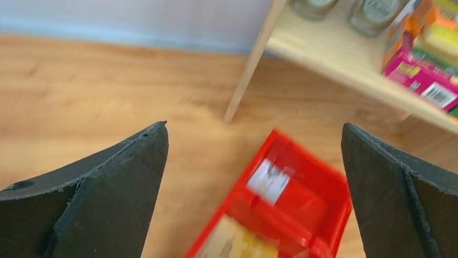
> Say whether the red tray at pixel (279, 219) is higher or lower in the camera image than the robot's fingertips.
lower
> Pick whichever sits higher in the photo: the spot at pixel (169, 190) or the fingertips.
the fingertips
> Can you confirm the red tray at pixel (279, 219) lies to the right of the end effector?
yes
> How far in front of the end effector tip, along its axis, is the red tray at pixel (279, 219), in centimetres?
about 4.0 centimetres
